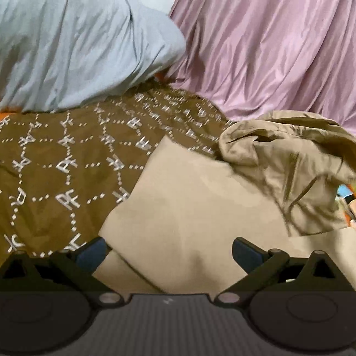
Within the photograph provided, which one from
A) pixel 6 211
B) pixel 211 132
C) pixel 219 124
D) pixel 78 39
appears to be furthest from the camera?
pixel 219 124

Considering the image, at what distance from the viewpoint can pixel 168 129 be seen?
1.481 ft

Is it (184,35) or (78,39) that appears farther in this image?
(184,35)

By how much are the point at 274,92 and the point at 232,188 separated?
0.733 meters

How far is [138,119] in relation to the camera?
43.7 cm

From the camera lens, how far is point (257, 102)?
779 mm

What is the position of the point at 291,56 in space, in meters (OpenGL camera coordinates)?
(0.544, 0.585, -0.724)

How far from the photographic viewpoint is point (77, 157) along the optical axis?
27.5 cm

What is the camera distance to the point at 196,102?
0.682m

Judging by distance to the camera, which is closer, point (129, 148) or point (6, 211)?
point (6, 211)

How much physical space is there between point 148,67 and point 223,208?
0.446 meters

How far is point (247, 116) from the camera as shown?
29.83 inches

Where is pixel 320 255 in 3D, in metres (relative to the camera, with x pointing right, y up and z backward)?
(0.073, -0.038, -0.079)

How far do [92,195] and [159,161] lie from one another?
0.395 ft

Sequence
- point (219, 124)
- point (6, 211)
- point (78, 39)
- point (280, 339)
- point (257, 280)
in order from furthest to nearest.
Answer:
point (219, 124), point (78, 39), point (6, 211), point (257, 280), point (280, 339)

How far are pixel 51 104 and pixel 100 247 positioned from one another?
15.03 inches

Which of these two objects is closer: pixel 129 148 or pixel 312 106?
pixel 129 148

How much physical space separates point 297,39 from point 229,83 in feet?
1.467

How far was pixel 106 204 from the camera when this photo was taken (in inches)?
8.82

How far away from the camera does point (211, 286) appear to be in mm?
179

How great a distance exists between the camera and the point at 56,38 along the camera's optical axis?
286mm

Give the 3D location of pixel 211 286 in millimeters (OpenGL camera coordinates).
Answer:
(34, -106, -179)

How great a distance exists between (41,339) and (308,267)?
0.102m
